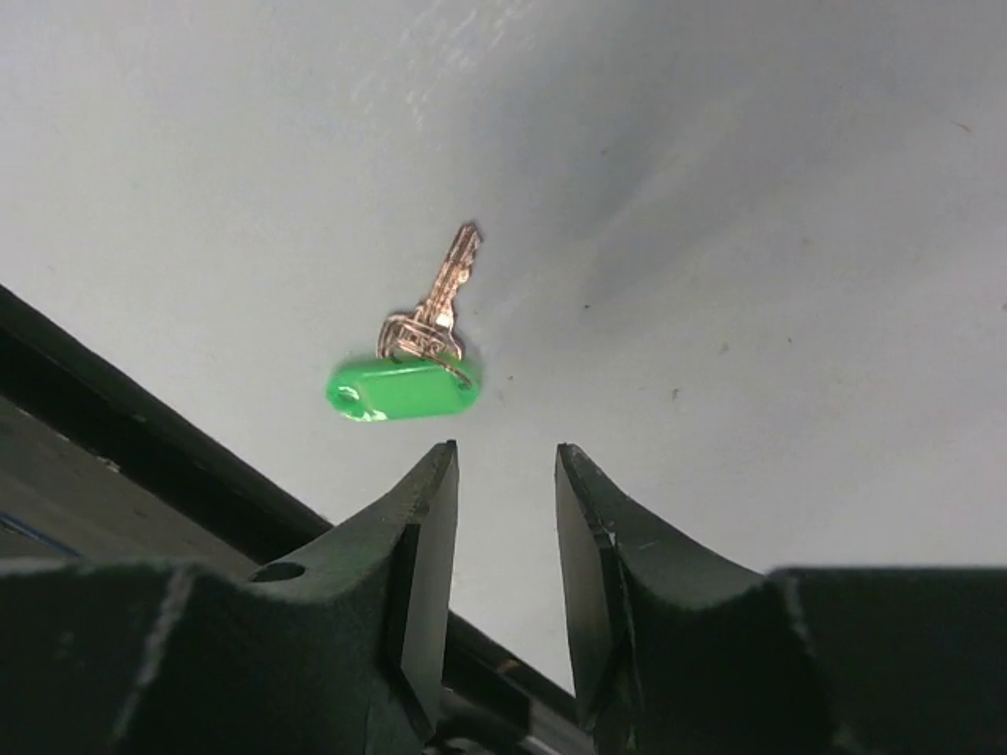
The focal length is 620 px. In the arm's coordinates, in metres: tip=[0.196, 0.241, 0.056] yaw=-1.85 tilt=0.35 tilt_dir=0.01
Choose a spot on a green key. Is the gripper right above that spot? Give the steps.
Green key: at (375, 389)
Spot straight below the gripper: (523, 353)
Error right in the image ≈ -0.047 m
Error up in the image ≈ -0.011 m
Image right, in the arm's axes = (cos(yaw), sin(yaw)) = (cos(-1.85), sin(-1.85)) = (-0.276, -0.961)
Image up, in the arm's axes = (-sin(yaw), cos(yaw)) = (0.961, -0.276)
Move = error right · image right + error up · image up = -0.047 · (-0.276, -0.961) + (-0.011) · (0.961, -0.276) = (0.002, 0.048) m
Goal = tip + move = (0.196, 0.241) + (0.002, 0.048) = (0.198, 0.289) m
Distance to move = √(0.002² + 0.048²) = 0.048 m
Lined up (within 0.02 m)? 0.048 ≥ 0.02, so no
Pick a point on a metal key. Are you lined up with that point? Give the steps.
Metal key: at (420, 334)
Spot straight below the gripper: (523, 353)
Error right in the image ≈ -0.031 m
Error up in the image ≈ 0.008 m
Image right, in the arm's axes = (cos(yaw), sin(yaw)) = (cos(-1.85), sin(-1.85)) = (-0.276, -0.961)
Image up, in the arm's axes = (-sin(yaw), cos(yaw)) = (0.961, -0.276)
Move = error right · image right + error up · image up = -0.031 · (-0.276, -0.961) + 0.008 · (0.961, -0.276) = (0.016, 0.028) m
Goal = tip + move = (0.196, 0.241) + (0.016, 0.028) = (0.212, 0.269) m
Distance to move = √(0.016² + 0.028²) = 0.032 m
Lined up (within 0.02 m)? 0.032 ≥ 0.02, so no
